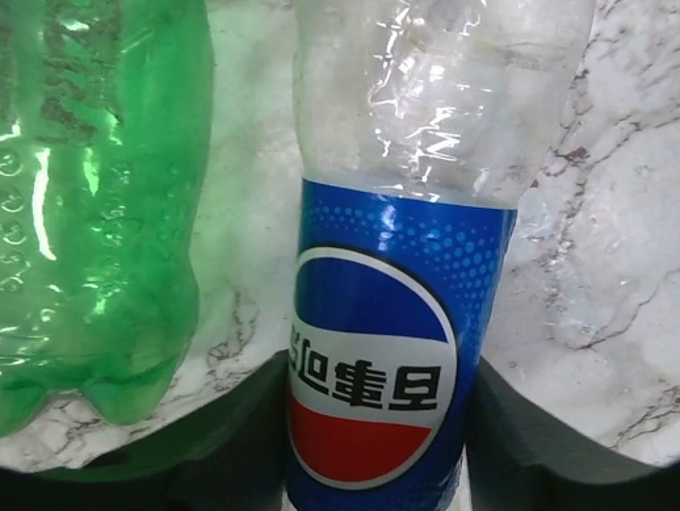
> In a mirror-image copy of the picture, is the green bottle @ (96, 65) farther right than the blue-capped Pepsi bottle @ (404, 251)?
Yes.
> Putting the blue-capped Pepsi bottle @ (404, 251) into the spot the green bottle @ (96, 65) currently occupies means moving it which way in the image, left or right?
Left.
> After a quarter turn clockwise of the image, which of the green bottle @ (96, 65) or the blue-capped Pepsi bottle @ (404, 251) lies closer to the left edge?
The blue-capped Pepsi bottle.
